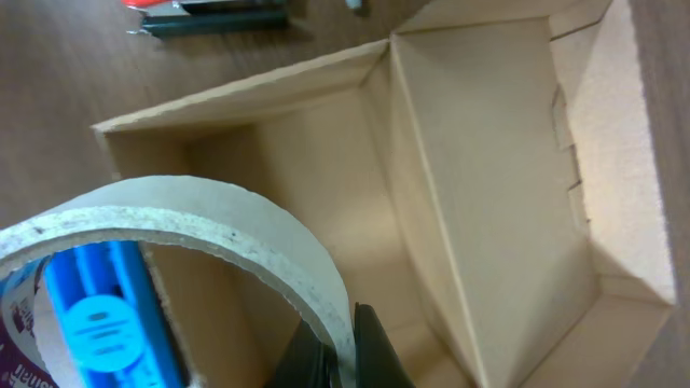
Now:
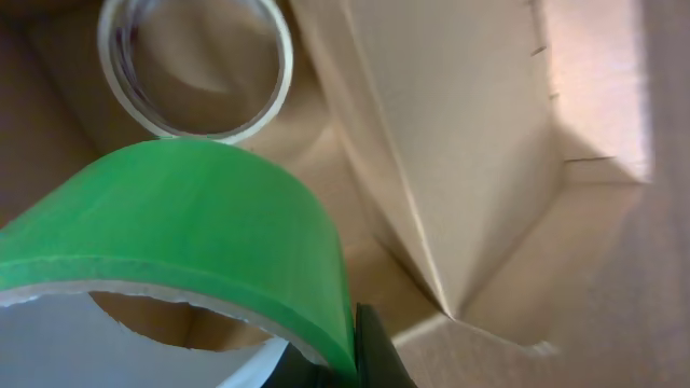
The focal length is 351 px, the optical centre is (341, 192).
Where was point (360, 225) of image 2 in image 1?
[414, 309]
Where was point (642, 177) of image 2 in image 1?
[669, 300]
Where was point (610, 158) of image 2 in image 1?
[640, 279]
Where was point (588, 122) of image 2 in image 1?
[619, 245]
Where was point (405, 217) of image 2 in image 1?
[460, 322]
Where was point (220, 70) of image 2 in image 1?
[316, 179]
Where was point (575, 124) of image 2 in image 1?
[608, 245]
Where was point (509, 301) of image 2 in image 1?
out of view
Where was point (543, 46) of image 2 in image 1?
[580, 180]
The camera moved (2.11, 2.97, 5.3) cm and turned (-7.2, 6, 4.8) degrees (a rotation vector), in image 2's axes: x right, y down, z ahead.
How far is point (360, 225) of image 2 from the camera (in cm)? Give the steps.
Match in image 1: (414, 309)
Lens distortion: small
With the camera's turn undone = (414, 309) rotated by (7.2, -6, -4.8) degrees = (382, 256)
Disparity in y = 256 - 225 = 31 px
Pixels from centre = 256 - 192 = 64 px
Depth = (focal length * move down - pixels from centre * move ahead) / disparity = (351 * 2.97 - 64 * 5.3) / 31 = (1042.47 - 339.2) / 31 = 703.27 / 31 = 22.7 cm
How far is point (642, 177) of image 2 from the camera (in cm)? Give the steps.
Match in image 1: (669, 300)
Lens distortion: small
With the camera's turn undone = (669, 300) rotated by (7.2, -6, -4.8) degrees = (605, 223)
Disparity in y = 223 - 177 = 46 px
Pixels from centre = 223 - 192 = 31 px
Depth = (focal length * move down - pixels from centre * move ahead) / disparity = (351 * 2.97 - 31 * 5.3) / 46 = (1042.47 - 164.3) / 46 = 878.17 / 46 = 19.1 cm
